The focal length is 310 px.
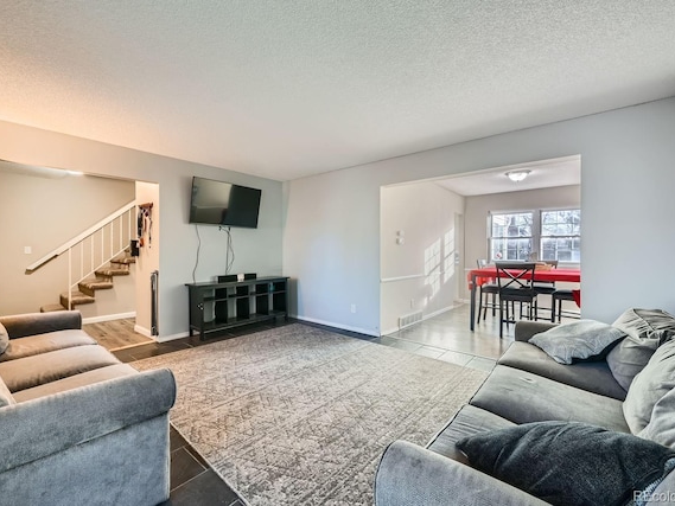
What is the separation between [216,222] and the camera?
15.0ft

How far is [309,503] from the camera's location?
1.50 metres

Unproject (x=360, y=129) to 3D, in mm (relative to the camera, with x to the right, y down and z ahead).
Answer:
(225, -1256, 3203)

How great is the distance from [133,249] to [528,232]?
739 centimetres

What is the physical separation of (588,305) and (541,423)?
2548mm

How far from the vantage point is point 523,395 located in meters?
1.60

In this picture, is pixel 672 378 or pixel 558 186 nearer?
pixel 672 378

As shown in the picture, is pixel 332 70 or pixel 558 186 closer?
pixel 332 70

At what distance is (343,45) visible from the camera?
1875 mm

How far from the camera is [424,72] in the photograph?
2.18 metres

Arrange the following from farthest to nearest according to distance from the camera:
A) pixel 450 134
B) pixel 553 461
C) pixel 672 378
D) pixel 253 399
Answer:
pixel 450 134 > pixel 253 399 > pixel 672 378 > pixel 553 461

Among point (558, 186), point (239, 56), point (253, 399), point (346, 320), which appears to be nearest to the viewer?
point (239, 56)

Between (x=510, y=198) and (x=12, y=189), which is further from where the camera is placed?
(x=510, y=198)

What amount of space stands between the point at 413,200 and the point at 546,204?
3.17 m

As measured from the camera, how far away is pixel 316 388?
2.74m

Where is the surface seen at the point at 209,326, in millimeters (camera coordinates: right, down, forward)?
(-1759, 1008, 4248)

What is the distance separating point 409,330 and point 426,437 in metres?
2.83

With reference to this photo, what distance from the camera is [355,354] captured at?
3606 millimetres

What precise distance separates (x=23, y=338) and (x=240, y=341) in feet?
6.84

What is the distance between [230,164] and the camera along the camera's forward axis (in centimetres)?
448

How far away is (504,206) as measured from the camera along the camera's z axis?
6.99 m

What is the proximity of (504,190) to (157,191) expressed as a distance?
257 inches

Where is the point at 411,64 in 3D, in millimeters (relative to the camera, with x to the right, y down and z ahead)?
(482, -1244, 2084)
